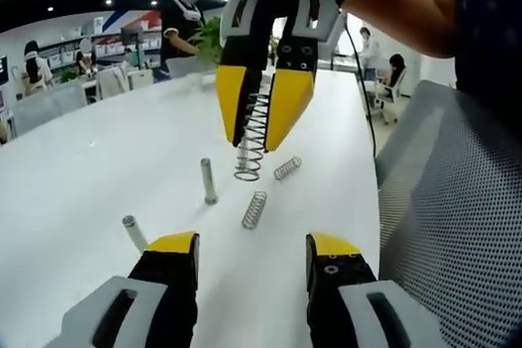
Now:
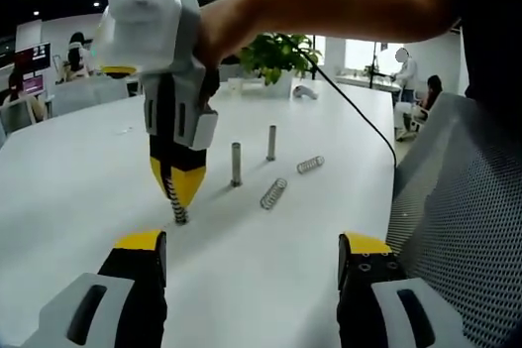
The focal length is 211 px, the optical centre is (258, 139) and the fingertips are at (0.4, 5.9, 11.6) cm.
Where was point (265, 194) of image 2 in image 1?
[246, 213]
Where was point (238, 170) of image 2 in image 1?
[211, 185]
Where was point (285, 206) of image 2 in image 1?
[268, 219]
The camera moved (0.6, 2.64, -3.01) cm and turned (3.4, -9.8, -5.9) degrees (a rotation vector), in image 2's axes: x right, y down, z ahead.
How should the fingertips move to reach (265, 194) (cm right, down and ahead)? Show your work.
Match in image 1: (246, 213)
Lens distortion: small
Without the rotation = (246, 213) rotated by (-3.4, 9.8, 5.9) degrees = (274, 228)
Parallax in y = 228 - 194 = 34 px
Pixels from centre = 228 - 139 = 89 px
Depth = (focal length * move down - pixels from centre * move ahead) / parallax = (211 * 2.64 - 89 * (-3.01)) / 34 = (557.04 - (-267.89)) / 34 = 824.93 / 34 = 24.3 cm
Right of the camera ≈ 0.9 cm
Down from the camera ≈ 6.6 cm
Offset = (right, down, depth) - fingertips = (0.9, 6.6, 24.3) - (0.4, 5.9, 11.6) = (0.5, 0.7, 12.7) cm
Between the fingers? no
